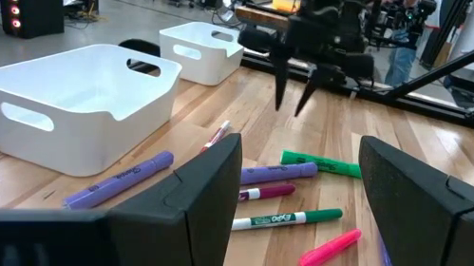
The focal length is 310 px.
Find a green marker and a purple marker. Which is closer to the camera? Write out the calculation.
Green marker: pixel (329, 165), depth ≈ 42.3 cm
Purple marker: pixel (103, 190), depth ≈ 28.9 cm
Depths: 28.9 < 42.3
Closer: purple marker
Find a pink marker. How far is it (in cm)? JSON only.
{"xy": [325, 250], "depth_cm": 29.1}
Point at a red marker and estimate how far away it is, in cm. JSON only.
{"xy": [272, 191], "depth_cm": 35.2}
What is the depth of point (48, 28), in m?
3.555
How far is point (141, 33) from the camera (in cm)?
408.2
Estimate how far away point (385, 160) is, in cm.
8.8
